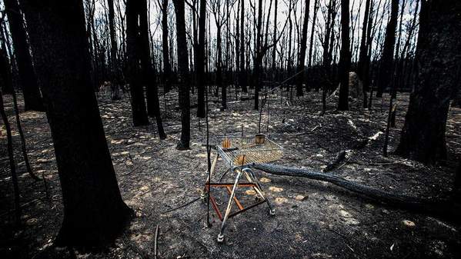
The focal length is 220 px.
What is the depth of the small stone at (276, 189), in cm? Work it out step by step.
Edge pixels: (268, 187), (283, 190)
Physical size: about 22.9 cm
Size in pixels = sqrt((283 - 268)^2 + (190 - 187)^2) = 15 px
Depth = focal length * physical size / size in pixels = 220 * 22.9 / 15 = 335.9 cm
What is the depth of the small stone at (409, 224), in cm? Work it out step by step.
Edge pixels: (402, 221), (415, 225)
Physical size: about 16.7 cm
Size in pixels = sqrt((415 - 402)^2 + (225 - 221)^2) = 14 px
Depth = focal length * physical size / size in pixels = 220 * 16.7 / 14 = 262.4 cm
